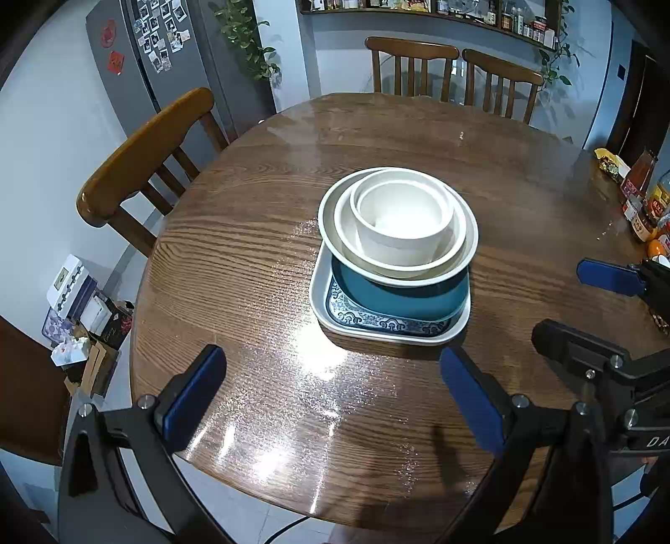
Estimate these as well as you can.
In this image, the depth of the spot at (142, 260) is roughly 136.0 centimetres.
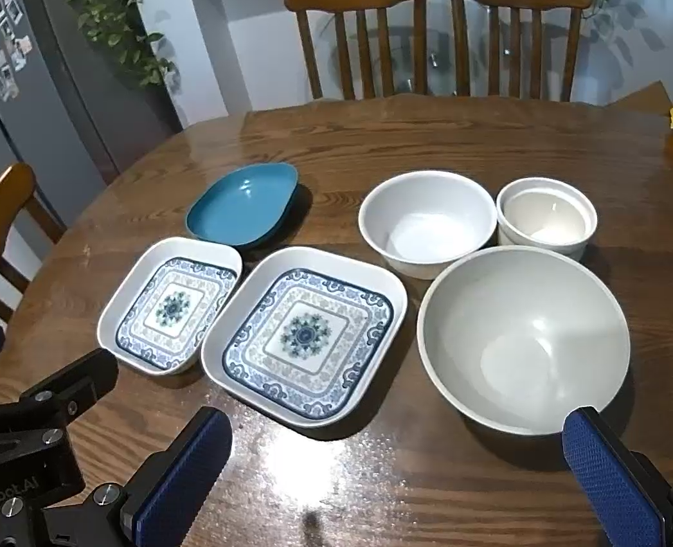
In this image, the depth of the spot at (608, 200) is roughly 36.0 centimetres.
